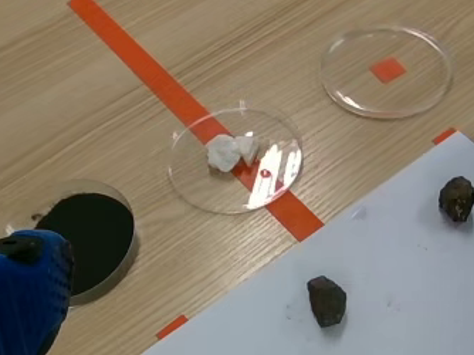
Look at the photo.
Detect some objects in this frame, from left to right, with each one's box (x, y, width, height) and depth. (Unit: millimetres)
1. clear petri dish: [6, 179, 133, 128], 356 mm
2. black round disc: [35, 193, 100, 102], 354 mm
3. clear petri dish: [167, 104, 135, 110], 368 mm
4. white chunk: [206, 135, 35, 37], 363 mm
5. white chunk: [236, 135, 24, 31], 364 mm
6. dark rock: [307, 275, 39, 53], 298 mm
7. clear petri dish: [321, 26, 132, 93], 402 mm

